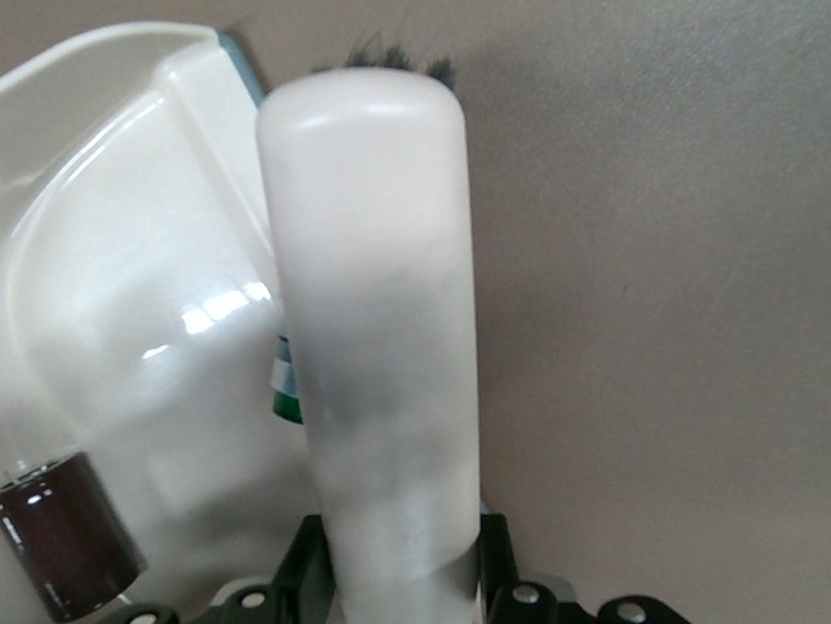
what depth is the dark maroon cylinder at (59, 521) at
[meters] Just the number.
0.193
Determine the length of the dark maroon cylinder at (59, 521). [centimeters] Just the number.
5.0
